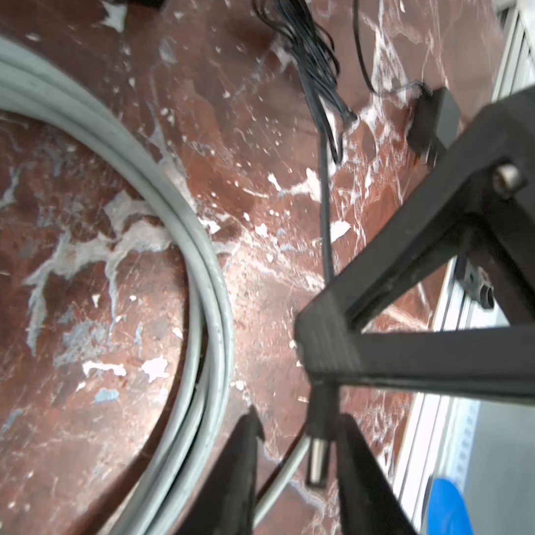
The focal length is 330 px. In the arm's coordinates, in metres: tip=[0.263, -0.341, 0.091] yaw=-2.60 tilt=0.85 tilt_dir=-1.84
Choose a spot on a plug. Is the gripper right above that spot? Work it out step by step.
Plug: pixel (319, 453)
Going straight down, the gripper lands at: (294, 435)
Gap right in the image ≈ -0.003 m
Gap up in the image ≈ 0.002 m
Image right, in the arm's axes = (cos(yaw), sin(yaw)) = (cos(-2.60), sin(-2.60)) = (-0.857, -0.516)
Image up, in the arm's axes = (-sin(yaw), cos(yaw)) = (0.516, -0.857)
Move = gap right · image right + gap up · image up = -0.003 · (-0.857, -0.516) + 0.002 · (0.516, -0.857) = (0.004, 0.000) m
Target = tip + move = (0.263, -0.341) + (0.004, 0.000) = (0.267, -0.341) m
Distance to move = √(0.004² + 0.000²) = 0.004 m
Lined up (within 0.02 m)? 0.004 < 0.02, so yes
